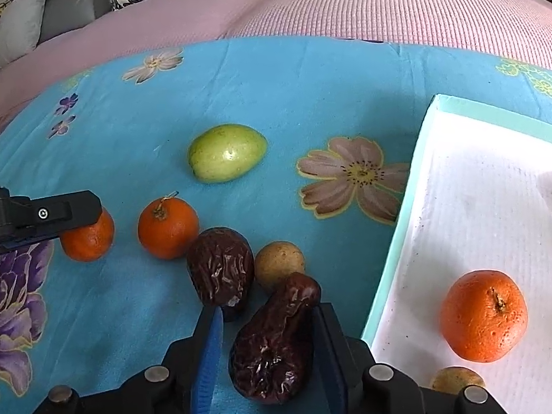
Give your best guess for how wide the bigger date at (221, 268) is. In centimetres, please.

3.0

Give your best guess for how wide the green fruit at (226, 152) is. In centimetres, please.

3.6

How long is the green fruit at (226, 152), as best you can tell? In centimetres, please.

5.1

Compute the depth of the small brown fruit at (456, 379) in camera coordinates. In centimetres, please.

9.6

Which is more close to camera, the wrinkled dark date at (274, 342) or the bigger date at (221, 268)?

wrinkled dark date

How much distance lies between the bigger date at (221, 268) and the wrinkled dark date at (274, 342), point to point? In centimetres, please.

4.3

